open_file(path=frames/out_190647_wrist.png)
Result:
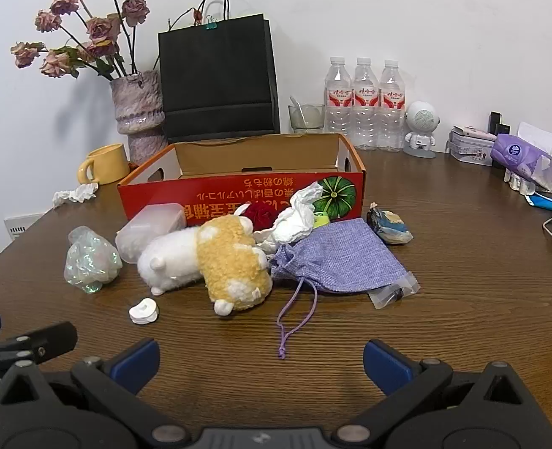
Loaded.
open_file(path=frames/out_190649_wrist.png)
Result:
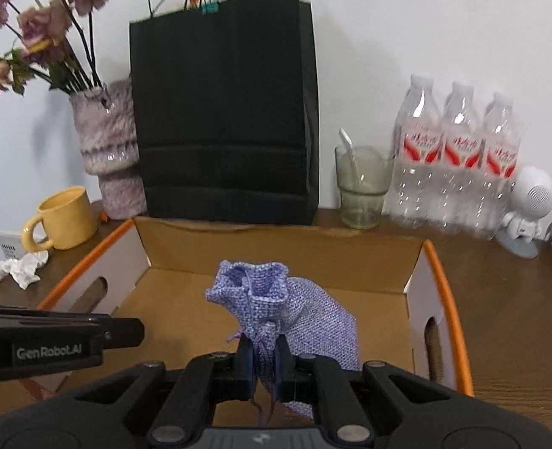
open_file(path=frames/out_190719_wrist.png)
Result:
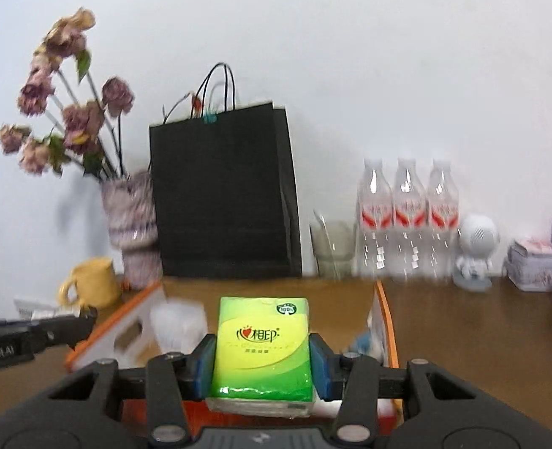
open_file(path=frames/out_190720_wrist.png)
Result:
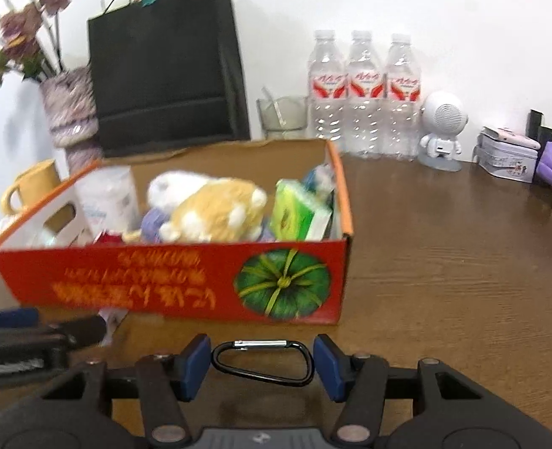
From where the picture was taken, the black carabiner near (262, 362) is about 18.5 cm away.
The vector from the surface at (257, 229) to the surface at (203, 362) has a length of 18.8 cm.
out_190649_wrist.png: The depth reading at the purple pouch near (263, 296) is 12.8 cm.
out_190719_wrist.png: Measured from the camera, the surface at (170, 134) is 53.6 cm away.
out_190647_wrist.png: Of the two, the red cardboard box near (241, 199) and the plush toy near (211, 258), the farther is the red cardboard box.
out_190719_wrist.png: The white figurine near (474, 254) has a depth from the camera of 49.1 cm.
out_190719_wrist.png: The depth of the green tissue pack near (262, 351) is 12.1 cm.
